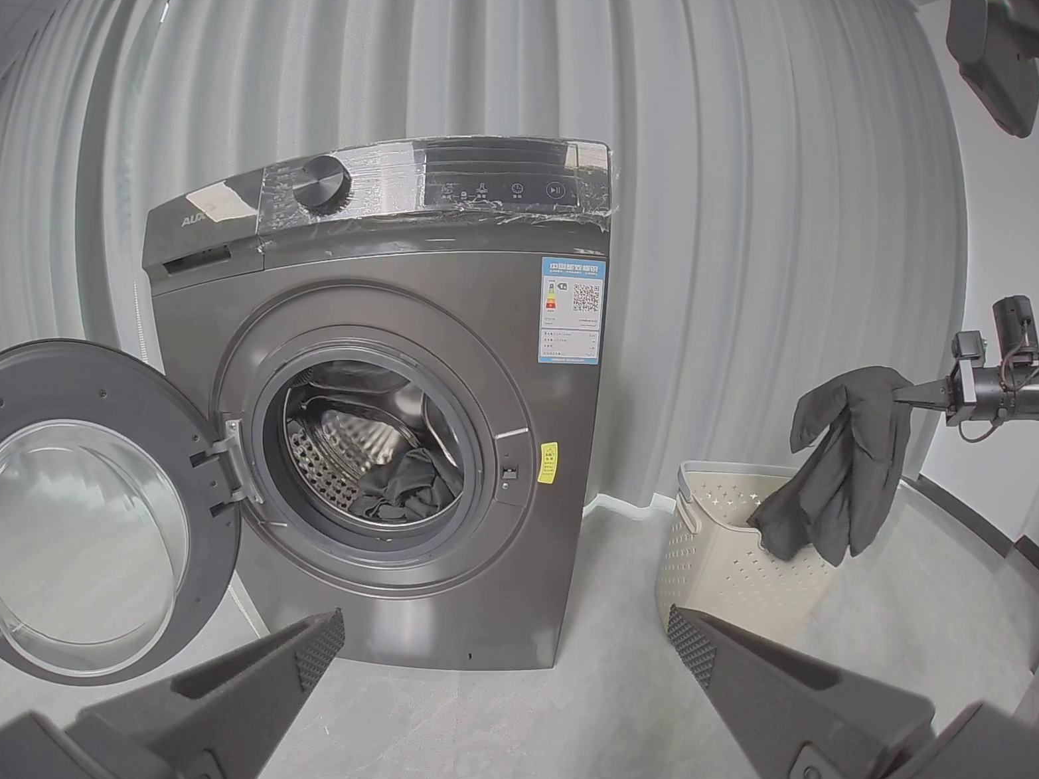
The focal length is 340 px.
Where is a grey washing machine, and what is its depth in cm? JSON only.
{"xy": [364, 426], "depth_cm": 72.9}
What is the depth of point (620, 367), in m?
1.013
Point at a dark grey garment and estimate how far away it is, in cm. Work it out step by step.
Position in the image: (413, 486)
Opposite edges: (357, 515), (452, 465)
Size in pixels = √((452 - 357)² + (515 - 465)²) = 107 px
Physical size ≈ 19.0 cm
Distance = focal length × physical size / size in pixels = 340 × 19.0 / 107 = 60.4 cm
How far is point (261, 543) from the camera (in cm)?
47.9
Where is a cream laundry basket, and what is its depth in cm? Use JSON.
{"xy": [714, 568], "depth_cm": 53.7}
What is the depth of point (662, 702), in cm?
53.3
